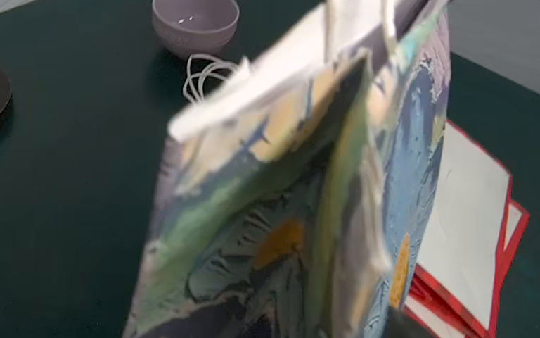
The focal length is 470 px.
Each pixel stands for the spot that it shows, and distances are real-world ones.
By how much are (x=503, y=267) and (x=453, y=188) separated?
7.3cm

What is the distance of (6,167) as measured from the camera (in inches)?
17.01

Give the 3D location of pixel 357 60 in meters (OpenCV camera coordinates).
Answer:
(0.018, -0.022, 0.104)

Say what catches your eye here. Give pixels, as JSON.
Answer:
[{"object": "purple bowl", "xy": [193, 17]}, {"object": "bag", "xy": [285, 248]}]

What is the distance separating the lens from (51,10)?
0.61m

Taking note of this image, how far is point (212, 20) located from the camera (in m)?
0.61

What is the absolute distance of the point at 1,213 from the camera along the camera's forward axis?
403 millimetres

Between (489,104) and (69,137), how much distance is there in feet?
1.76

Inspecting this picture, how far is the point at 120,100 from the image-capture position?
0.53 metres

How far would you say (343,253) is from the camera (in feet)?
0.32

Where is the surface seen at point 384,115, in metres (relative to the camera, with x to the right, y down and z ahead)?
(0.023, -0.011, 0.105)

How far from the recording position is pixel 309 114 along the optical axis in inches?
3.97

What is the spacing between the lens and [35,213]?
1.354ft
